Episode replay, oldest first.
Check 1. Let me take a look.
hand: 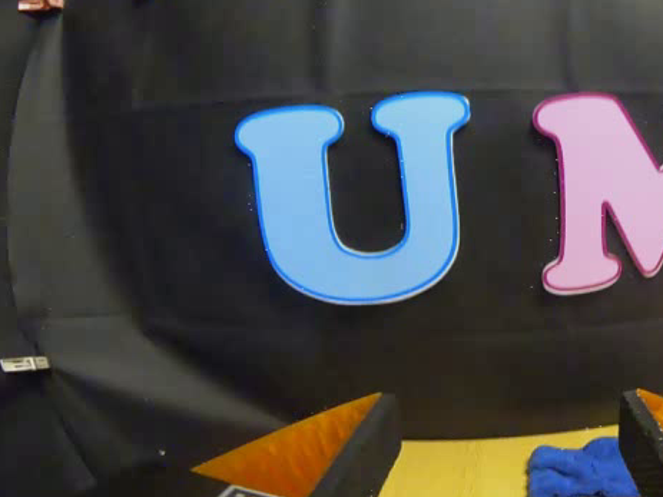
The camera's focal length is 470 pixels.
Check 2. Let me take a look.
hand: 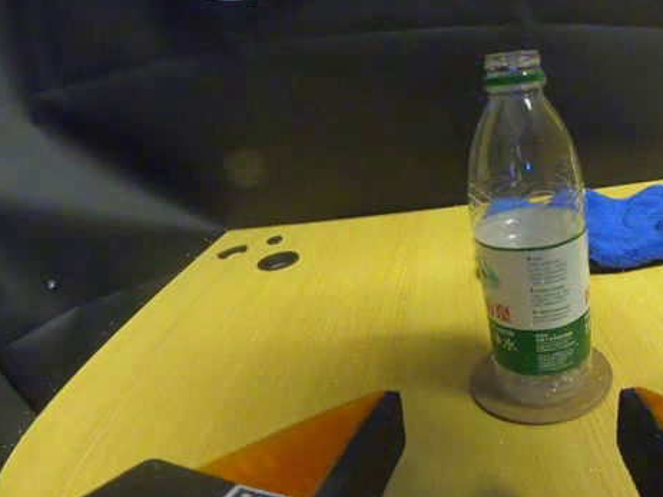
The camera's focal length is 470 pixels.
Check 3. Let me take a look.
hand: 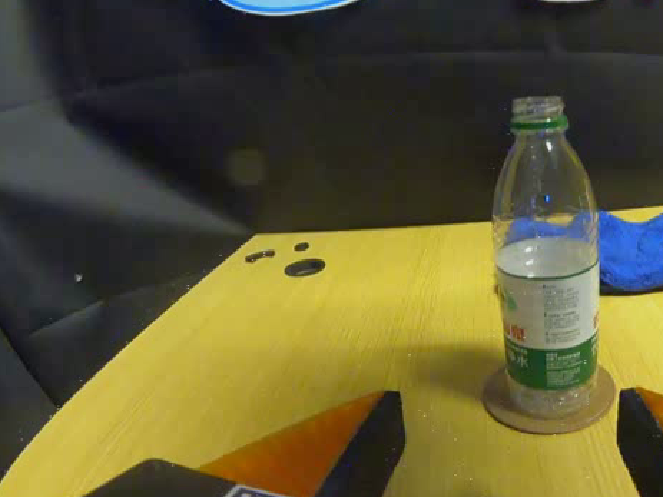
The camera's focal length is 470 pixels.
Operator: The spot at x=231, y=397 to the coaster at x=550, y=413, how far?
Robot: Estimated: 24.4 cm.
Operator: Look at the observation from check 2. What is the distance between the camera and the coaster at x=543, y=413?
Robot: Looks like 23.5 cm.
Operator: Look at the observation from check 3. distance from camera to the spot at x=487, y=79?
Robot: The depth is 49.8 cm.
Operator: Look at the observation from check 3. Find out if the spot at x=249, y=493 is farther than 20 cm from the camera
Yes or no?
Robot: No
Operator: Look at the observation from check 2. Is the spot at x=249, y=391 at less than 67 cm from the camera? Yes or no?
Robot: Yes
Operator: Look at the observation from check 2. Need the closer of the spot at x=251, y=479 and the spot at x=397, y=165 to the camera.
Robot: That's the spot at x=251, y=479.
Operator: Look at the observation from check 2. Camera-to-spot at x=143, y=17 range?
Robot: 51.2 cm or so.
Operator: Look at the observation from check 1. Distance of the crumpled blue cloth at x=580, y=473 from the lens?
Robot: Roughly 56.0 cm from the viewpoint.
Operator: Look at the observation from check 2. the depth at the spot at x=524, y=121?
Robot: About 18.1 cm from the camera.
